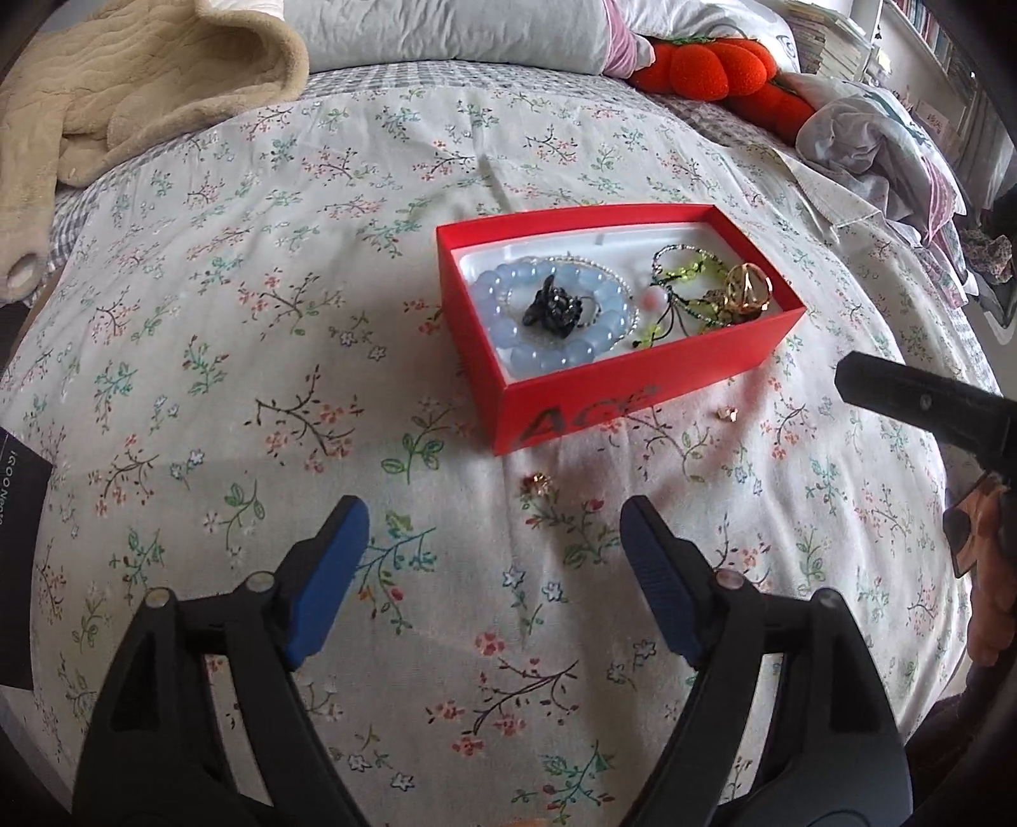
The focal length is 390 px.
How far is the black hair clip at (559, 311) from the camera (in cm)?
15.6
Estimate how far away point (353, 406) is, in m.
0.178
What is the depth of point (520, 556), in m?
0.152
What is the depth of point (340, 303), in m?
0.200
